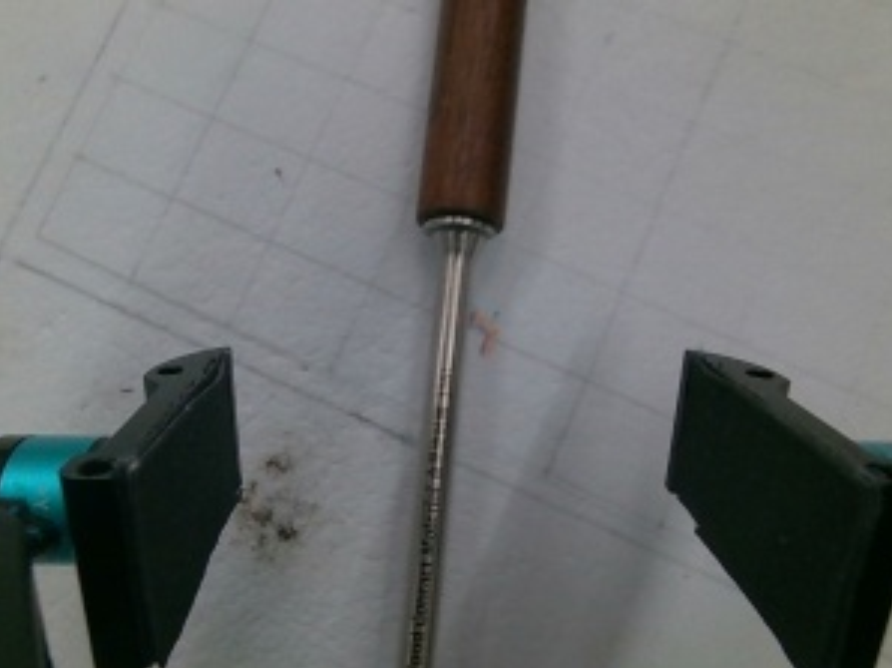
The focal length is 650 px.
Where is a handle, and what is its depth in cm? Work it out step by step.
Position in the image: (468, 190)
Edges: (433, 108), (514, 116)
Apparent size = sqrt((514 - 433)**2 + (116 - 108)**2) = 81 px
Real size ~ 1.5 cm
Depth = focal length * real size / apparent size = 650 * 1.5 / 81 = 12.0 cm
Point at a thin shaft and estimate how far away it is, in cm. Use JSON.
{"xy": [459, 235], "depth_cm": 12.2}
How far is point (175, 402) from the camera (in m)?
0.080
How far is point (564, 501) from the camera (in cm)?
12.7
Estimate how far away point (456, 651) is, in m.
0.125
